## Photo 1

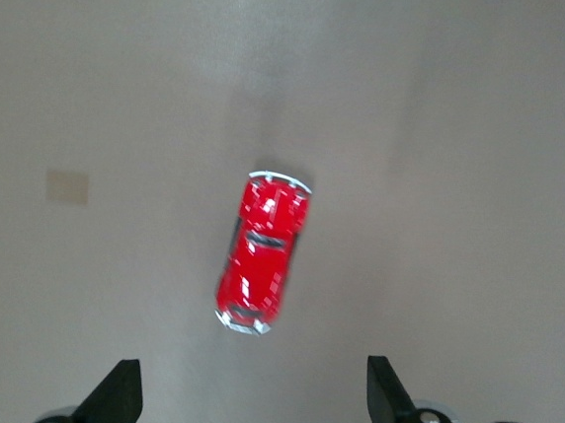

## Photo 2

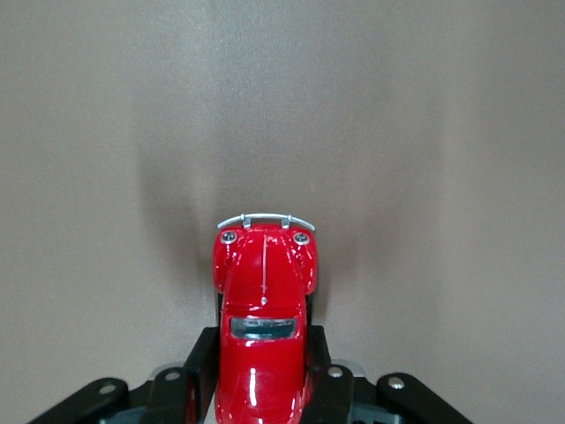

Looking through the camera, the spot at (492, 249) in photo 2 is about 161 mm away.
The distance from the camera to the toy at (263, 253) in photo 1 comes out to 254 mm.
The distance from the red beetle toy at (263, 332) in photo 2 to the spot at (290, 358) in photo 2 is 15 mm.
